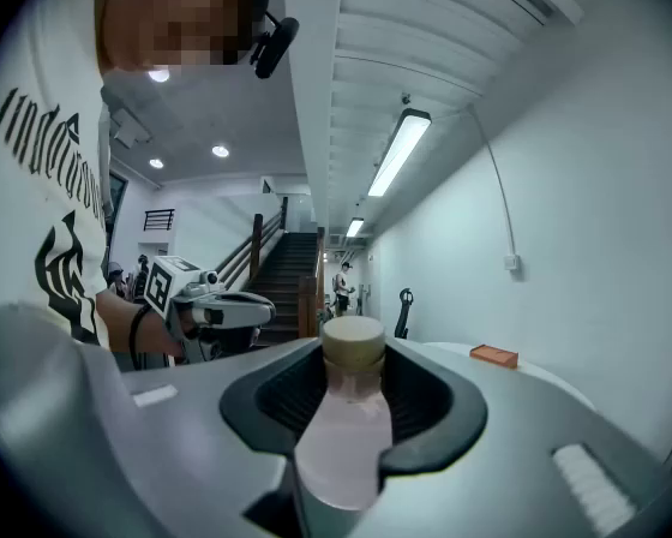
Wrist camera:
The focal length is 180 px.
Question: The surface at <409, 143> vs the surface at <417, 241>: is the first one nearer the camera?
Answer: yes

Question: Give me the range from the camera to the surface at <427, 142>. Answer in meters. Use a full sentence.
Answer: Seen from the camera, the surface at <427, 142> lies at a depth of 1.4 m.

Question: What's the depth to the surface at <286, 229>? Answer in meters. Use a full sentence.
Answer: Seen from the camera, the surface at <286, 229> lies at a depth of 5.9 m.

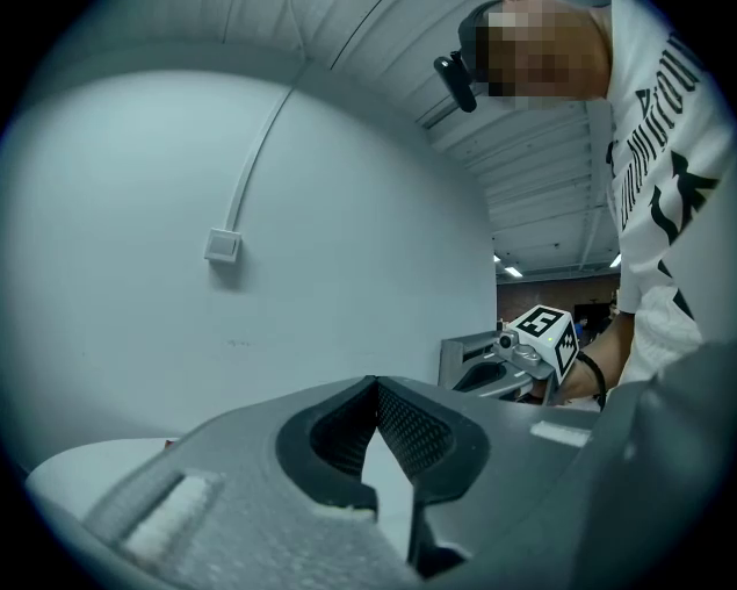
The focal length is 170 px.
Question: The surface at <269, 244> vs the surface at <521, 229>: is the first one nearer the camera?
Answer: yes

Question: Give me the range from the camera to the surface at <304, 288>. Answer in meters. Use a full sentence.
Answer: Seen from the camera, the surface at <304, 288> lies at a depth of 0.6 m.

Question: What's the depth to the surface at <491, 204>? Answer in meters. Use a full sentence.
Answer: Seen from the camera, the surface at <491, 204> lies at a depth of 1.9 m.

